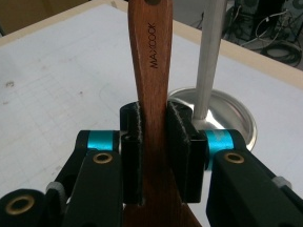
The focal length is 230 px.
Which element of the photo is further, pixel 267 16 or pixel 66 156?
pixel 267 16

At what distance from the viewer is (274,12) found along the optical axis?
60.86 inches

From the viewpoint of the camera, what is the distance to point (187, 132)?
0.264 ft

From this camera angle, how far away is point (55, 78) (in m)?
0.424

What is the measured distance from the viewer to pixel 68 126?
337 mm

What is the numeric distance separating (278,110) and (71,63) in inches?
14.72

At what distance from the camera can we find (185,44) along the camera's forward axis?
47.1 centimetres

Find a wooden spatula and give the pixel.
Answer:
[149, 51]

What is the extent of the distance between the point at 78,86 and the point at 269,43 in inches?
61.00

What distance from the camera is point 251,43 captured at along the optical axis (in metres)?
1.613

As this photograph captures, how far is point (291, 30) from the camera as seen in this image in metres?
1.537

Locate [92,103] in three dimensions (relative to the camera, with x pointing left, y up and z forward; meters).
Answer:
(0.098, 0.016, 0.369)

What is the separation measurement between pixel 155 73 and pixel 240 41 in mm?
1732

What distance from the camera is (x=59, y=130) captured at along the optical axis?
0.332 meters

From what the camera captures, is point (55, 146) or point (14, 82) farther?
point (14, 82)

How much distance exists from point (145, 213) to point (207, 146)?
0.126 feet

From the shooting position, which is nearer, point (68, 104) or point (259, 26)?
point (68, 104)

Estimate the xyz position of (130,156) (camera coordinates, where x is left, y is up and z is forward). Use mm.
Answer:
(7, -14, 77)
